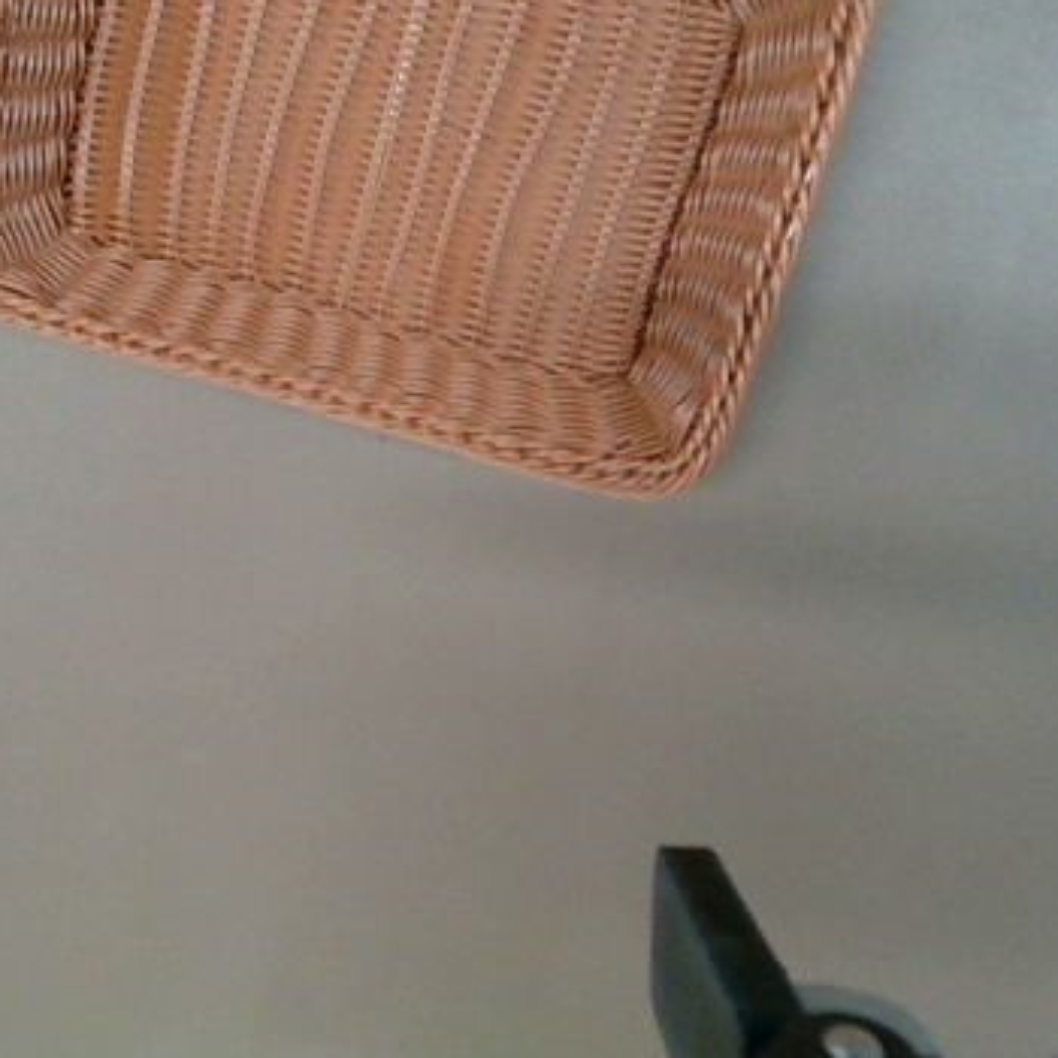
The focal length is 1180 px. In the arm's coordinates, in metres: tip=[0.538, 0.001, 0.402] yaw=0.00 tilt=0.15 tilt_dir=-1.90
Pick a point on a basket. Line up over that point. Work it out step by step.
Basket: pixel (391, 98)
Spot straight below the gripper: (399, 426)
Error right in the image ≈ -0.004 m
Error up in the image ≈ 0.139 m
Image right, in the arm's axes = (cos(yaw), sin(yaw)) = (cos(0.00), sin(0.00)) = (1.000, 0.000)
Image up, in the arm's axes = (-sin(yaw), cos(yaw)) = (0.000, 1.000)
Move = error right * image right + error up * image up = -0.004 * (1.000, 0.000) + 0.139 * (0.000, 1.000) = (-0.004, 0.139) m
Target = tip + move = (0.538, 0.001) + (-0.004, 0.139) = (0.534, 0.140) m
Length of the move = sqrt((-0.004)^2 + 0.139^2) = 0.139 m
Lined up before moving (within 0.02 m)? 0.139 >= 0.02, so no
